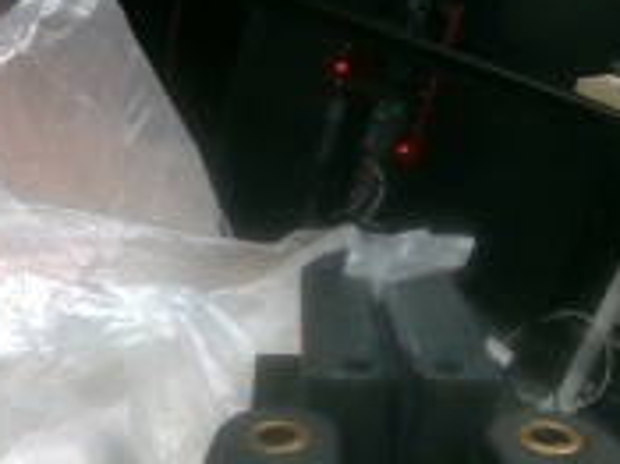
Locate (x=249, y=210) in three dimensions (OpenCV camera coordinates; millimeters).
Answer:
(-132, -44, 1695)

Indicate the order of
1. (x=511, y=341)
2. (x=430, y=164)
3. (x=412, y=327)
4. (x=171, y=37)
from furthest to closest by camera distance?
(x=430, y=164), (x=511, y=341), (x=171, y=37), (x=412, y=327)

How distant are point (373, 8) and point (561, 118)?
108.5 centimetres

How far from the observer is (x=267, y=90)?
1.578 metres

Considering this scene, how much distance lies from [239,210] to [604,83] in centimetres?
78.7

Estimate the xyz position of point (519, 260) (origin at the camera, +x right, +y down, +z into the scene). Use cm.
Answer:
(50.0, 7.0, 184.8)

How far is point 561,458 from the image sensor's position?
6.7cm

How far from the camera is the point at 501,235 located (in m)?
1.898

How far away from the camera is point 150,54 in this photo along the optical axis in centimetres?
154.7

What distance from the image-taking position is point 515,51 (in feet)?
6.419

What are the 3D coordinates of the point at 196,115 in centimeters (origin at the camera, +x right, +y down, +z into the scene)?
(-22.9, -23.4, 158.1)

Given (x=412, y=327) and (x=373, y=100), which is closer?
(x=412, y=327)

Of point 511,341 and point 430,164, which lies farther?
point 430,164

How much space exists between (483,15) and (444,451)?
205.4 centimetres

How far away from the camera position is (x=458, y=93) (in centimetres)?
203.5

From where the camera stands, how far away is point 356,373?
80 millimetres

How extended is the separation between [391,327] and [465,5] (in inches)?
80.75

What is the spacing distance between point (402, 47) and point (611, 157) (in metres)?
0.648

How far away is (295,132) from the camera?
5.494 ft

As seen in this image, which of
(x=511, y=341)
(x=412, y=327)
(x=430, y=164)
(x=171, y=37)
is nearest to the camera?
(x=412, y=327)

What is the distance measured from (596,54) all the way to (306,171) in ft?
2.389

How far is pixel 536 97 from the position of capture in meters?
1.062
